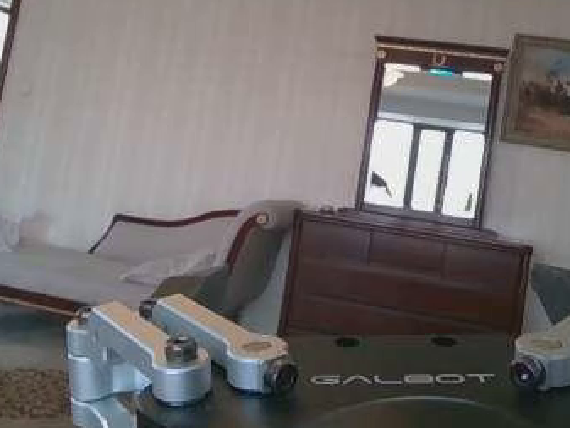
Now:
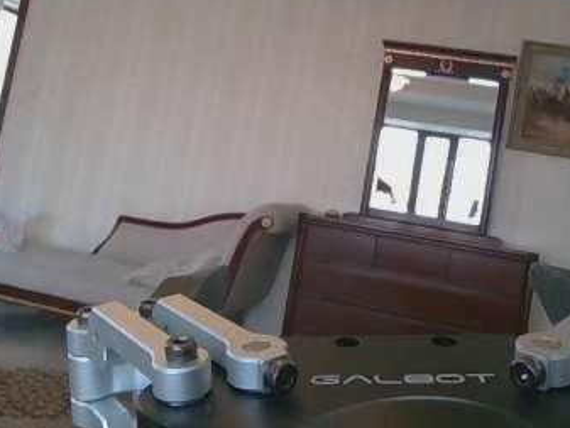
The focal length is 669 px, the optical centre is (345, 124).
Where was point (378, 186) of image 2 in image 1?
[372, 181]
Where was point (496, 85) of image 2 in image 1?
[489, 78]
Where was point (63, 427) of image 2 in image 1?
[61, 426]
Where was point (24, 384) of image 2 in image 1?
[22, 384]
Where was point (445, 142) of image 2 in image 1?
[440, 135]
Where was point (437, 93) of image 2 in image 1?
[430, 87]
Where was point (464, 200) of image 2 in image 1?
[459, 193]
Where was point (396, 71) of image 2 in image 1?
[389, 66]
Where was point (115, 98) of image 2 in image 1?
[109, 97]
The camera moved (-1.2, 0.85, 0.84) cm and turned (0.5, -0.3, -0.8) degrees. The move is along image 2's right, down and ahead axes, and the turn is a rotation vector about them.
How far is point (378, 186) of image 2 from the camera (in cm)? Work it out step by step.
In image 1: (372, 181)
Lens distortion: small
Corrected for the turn = (372, 181) rotated by (-0.5, 0.3, 0.8) degrees = (375, 187)
Shift in x = 375 - 378 = -3 px, too small to triangulate
Depth ≈ 369.6 cm
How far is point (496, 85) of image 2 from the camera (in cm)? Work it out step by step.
In image 1: (489, 78)
Lens distortion: small
Corrected for the turn = (489, 78) rotated by (-0.5, 0.3, 0.8) degrees = (493, 86)
Shift in x = 493 - 496 = -3 px, too small to triangulate
Depth ≈ 364.8 cm
